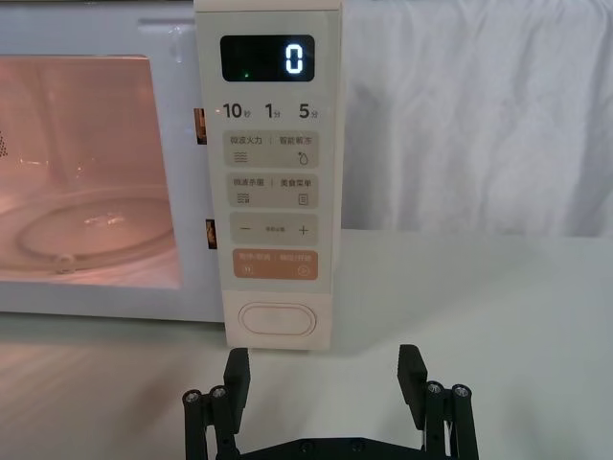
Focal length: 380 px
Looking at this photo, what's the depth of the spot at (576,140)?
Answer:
about 54.3 centimetres
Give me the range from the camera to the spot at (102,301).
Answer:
about 31.0 centimetres
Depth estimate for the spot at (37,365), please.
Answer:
about 28.9 centimetres
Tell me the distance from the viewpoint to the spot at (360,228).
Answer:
about 63.3 centimetres
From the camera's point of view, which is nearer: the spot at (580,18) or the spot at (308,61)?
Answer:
the spot at (308,61)
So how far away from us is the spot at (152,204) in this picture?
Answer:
about 46.9 centimetres
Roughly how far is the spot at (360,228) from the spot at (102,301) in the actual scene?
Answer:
about 41.9 centimetres
